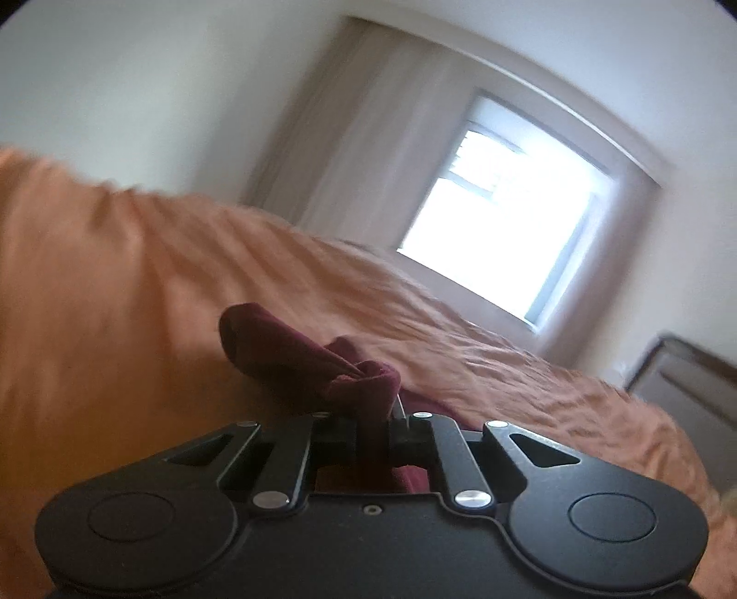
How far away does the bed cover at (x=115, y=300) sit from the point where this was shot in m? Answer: ~0.214 metres
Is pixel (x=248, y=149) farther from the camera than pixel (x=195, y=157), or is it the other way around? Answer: pixel (x=248, y=149)
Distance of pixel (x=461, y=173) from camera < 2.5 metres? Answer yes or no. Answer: no
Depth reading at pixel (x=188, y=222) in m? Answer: ~0.436 metres
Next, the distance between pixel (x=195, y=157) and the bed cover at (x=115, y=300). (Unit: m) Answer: ~2.127 metres
